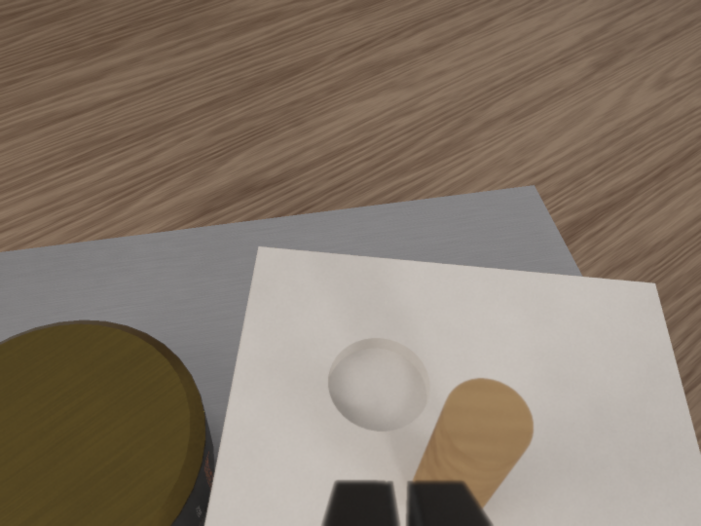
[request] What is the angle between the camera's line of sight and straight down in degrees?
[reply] 37
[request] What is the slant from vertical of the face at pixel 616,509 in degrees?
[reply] 90
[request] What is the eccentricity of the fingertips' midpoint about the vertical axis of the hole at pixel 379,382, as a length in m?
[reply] 0.06
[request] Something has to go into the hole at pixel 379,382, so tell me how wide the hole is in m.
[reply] 0.03
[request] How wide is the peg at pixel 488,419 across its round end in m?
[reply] 0.02
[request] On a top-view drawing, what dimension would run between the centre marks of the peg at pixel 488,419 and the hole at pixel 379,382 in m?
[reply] 0.04
